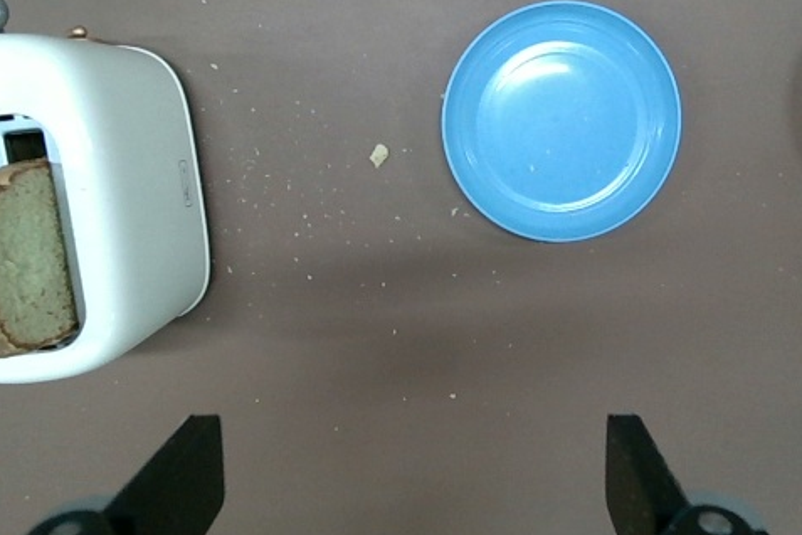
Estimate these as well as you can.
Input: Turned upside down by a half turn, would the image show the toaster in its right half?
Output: yes
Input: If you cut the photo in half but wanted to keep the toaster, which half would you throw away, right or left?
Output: right
